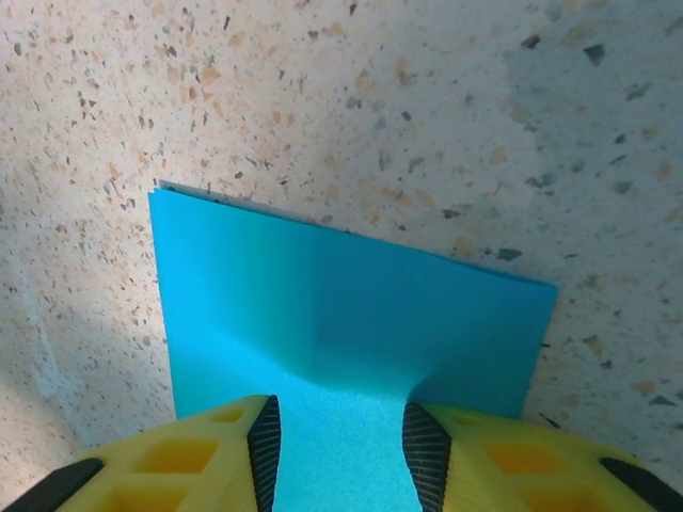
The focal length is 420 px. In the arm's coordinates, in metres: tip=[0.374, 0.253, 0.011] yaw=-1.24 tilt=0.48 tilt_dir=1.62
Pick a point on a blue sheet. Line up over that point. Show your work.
Blue sheet: at (343, 324)
Where the gripper would land: (357, 404)
Gap right in the image ≈ -0.002 m
Gap up in the image ≈ 0.021 m
Image right, in the arm's axes = (cos(yaw), sin(yaw)) = (cos(-1.24), sin(-1.24)) = (0.325, -0.946)
Image up, in the arm's axes = (-sin(yaw), cos(yaw)) = (0.946, 0.325)
Move = gap right × image right + gap up × image up = -0.002 × (0.325, -0.946) + 0.021 × (0.946, 0.325) = (0.019, 0.009) m
Target = tip + move = (0.374, 0.253) + (0.019, 0.009) = (0.393, 0.262) m
Length of the move = √(0.019² + 0.009²) = 0.021 m
Lined up before the move (within 0.02 m)? 0.021 ≥ 0.02, so no
